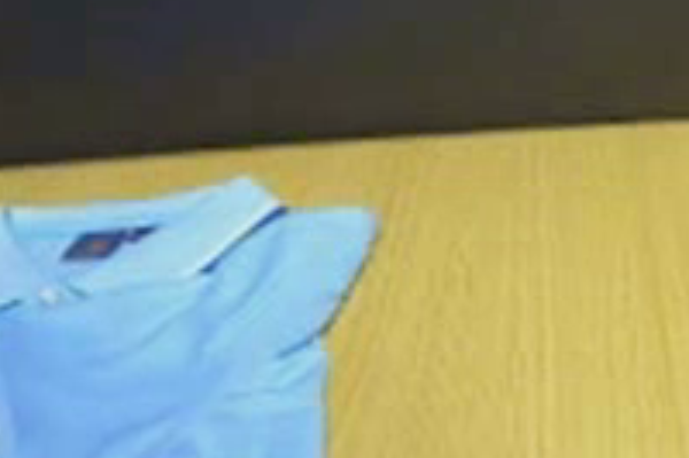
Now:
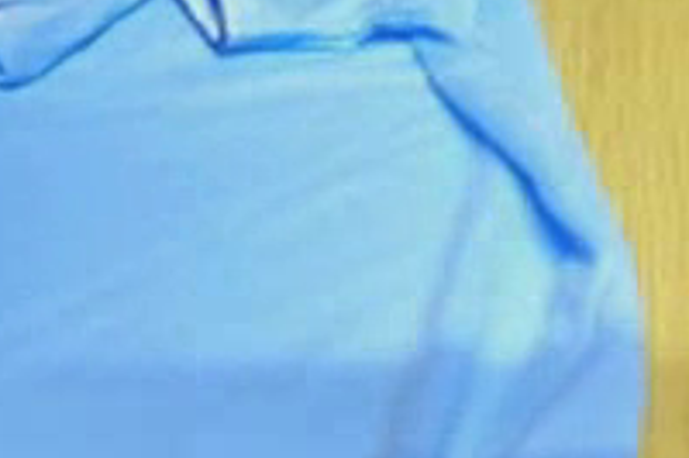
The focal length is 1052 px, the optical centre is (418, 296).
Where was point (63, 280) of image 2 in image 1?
out of view
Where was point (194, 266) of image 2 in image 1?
out of view
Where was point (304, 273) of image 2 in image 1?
out of view
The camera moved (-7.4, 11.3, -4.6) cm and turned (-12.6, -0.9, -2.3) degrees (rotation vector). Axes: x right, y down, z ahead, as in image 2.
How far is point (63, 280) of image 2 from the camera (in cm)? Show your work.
Same point in image 1: out of view, so can't triangulate
Estimated depth ≈ 28.5 cm
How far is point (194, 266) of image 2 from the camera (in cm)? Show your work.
Same point in image 1: out of view, so can't triangulate
Estimated depth ≈ 28.5 cm
